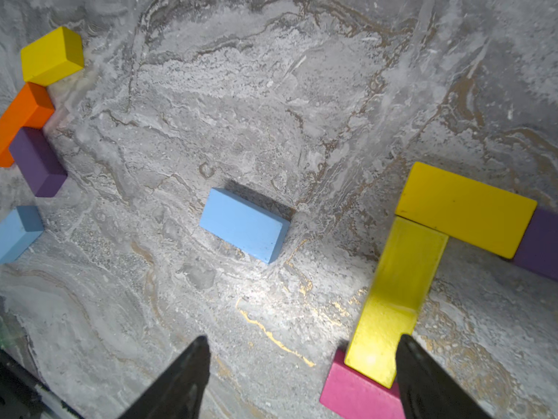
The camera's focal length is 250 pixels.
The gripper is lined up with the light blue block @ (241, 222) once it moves forty-five millimetres to the left and five millimetres up.
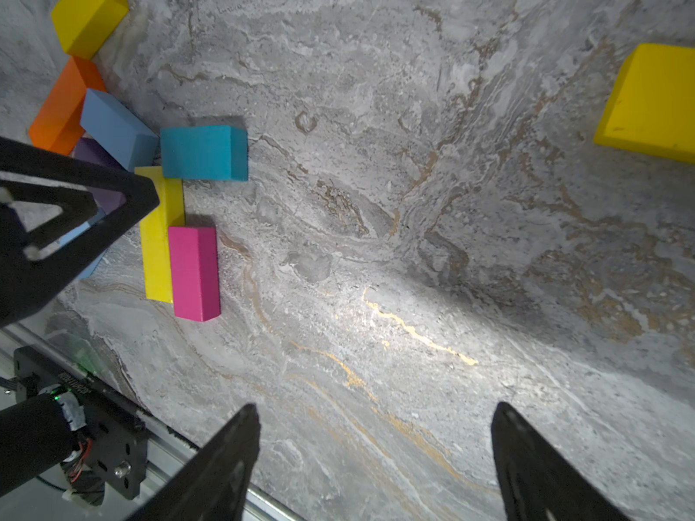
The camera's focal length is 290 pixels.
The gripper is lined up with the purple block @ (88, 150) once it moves two hundred eighteen millimetres to the left and fifty-five millimetres up.
